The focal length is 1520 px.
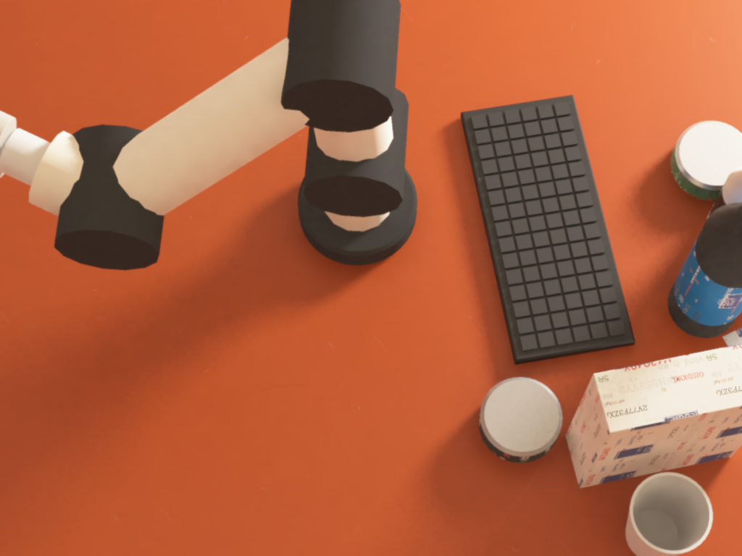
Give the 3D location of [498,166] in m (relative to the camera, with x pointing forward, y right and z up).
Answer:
(1.689, 0.141, 0.124)

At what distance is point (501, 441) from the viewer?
61.13 inches

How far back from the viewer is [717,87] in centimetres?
174.1

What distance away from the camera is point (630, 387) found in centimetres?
138.8

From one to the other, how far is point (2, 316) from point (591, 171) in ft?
2.177

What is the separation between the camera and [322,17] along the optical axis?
1.318 metres

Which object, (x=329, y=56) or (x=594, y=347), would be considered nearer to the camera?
(x=329, y=56)

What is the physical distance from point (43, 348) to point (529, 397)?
519mm

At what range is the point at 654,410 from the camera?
1380 millimetres

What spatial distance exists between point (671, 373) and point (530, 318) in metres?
0.256

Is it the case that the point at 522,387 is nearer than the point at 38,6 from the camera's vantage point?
Yes

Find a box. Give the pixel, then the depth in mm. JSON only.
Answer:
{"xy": [658, 417], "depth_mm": 1377}

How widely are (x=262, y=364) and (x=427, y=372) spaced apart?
176 millimetres

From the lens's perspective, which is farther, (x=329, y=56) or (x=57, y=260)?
(x=57, y=260)

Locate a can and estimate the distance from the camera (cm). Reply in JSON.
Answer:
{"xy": [706, 158], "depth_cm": 167.0}

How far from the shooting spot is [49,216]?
1682mm

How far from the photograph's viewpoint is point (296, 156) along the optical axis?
1709mm

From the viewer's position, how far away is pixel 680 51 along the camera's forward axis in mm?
1758

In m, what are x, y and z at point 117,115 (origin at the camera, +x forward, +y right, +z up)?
(1.727, -0.288, 0.185)
